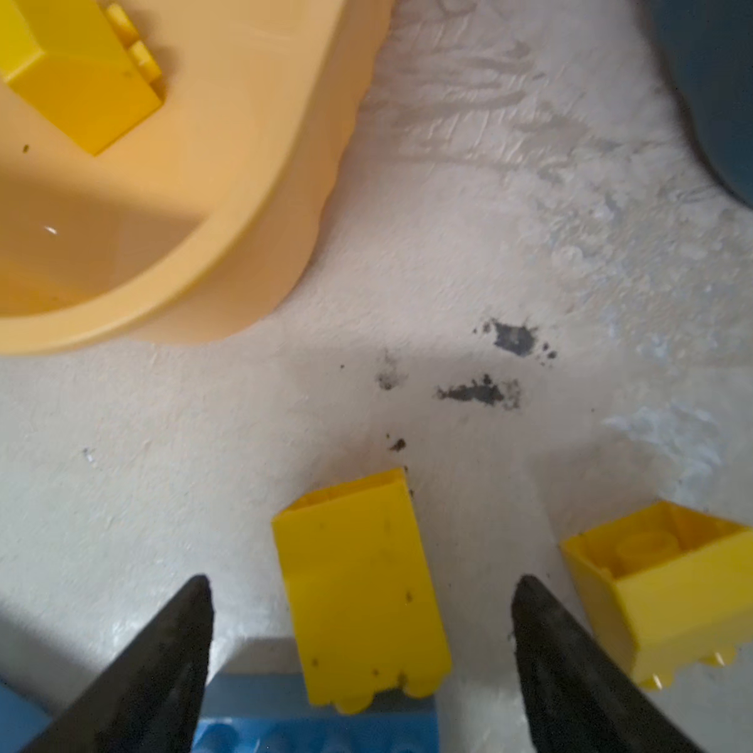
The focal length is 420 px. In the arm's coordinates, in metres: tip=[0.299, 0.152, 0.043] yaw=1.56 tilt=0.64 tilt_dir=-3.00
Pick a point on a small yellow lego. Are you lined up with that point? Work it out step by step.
Small yellow lego: at (355, 554)
Where the gripper would land if lowered vertically: (358, 613)
Error right in the picture ≈ -0.001 m
Error up in the picture ≈ 0.012 m
Picture right, in the arm's axes = (cos(yaw), sin(yaw)) = (cos(1.56), sin(1.56)) = (0.011, 1.000)
Picture up, in the arm's axes = (-sin(yaw), cos(yaw)) = (-1.000, 0.011)
Move = error right · picture right + error up · picture up = -0.001 · (0.011, 1.000) + 0.012 · (-1.000, 0.011) = (-0.012, -0.001) m
New position = tip + move = (0.299, 0.152) + (-0.012, -0.001) = (0.287, 0.151) m
Distance to move = √((-0.012)² + (-0.001)²) = 0.012 m
Lined up (within 0.02 m)? 0.012 < 0.02, so yes
